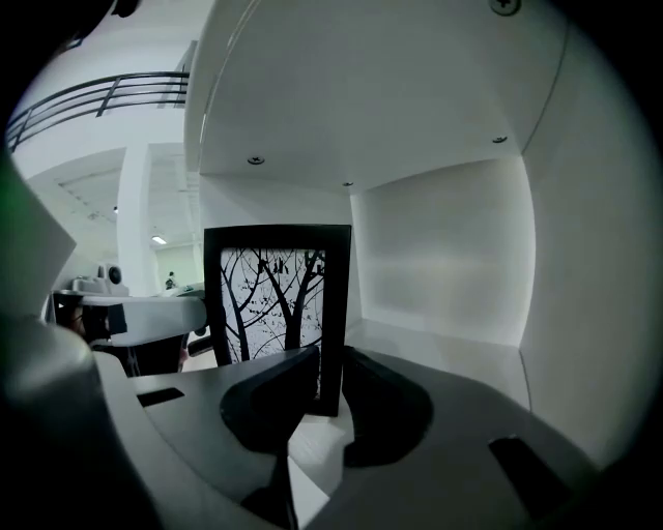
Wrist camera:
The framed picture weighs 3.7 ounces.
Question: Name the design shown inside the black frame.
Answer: Dark bare tree branches

Question: Please determine how far apart the spot at 330,215 and the white shelf at 445,347 are. Use a full sentence.
Answer: The white shelf at 445,347 lies at a distance from the spot at 330,215 of about 249 mm.

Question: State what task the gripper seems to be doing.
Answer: It seems to be picking up or placing a framed picture on a white shelf.

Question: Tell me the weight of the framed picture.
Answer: The framed picture weighs 3.7 ounces.

Question: What depth would a depth sensor at the camera report for the spot at 219,190? Use a full sentence.
Answer: The distance from the camera to the spot at 219,190 is 126 mm.

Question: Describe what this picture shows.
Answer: A gripper with two dark fingers is at a black-framed picture inside a white shelf compartment, with a bright room and a railed upper level in the background.

